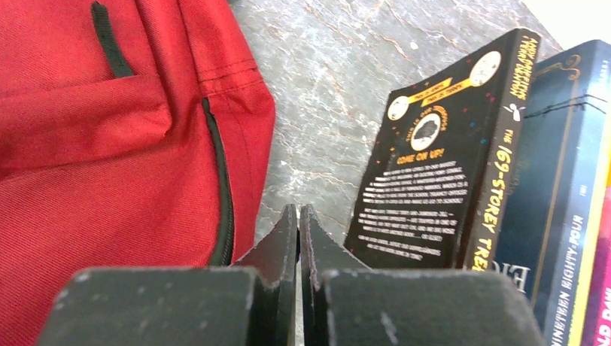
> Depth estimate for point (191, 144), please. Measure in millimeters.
Its depth is about 255 millimeters.
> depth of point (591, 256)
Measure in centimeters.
17.0 centimeters.
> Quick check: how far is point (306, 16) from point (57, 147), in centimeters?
It's about 22.7 centimeters.
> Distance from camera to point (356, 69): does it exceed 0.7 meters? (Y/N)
N
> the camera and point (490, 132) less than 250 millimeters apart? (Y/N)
Y
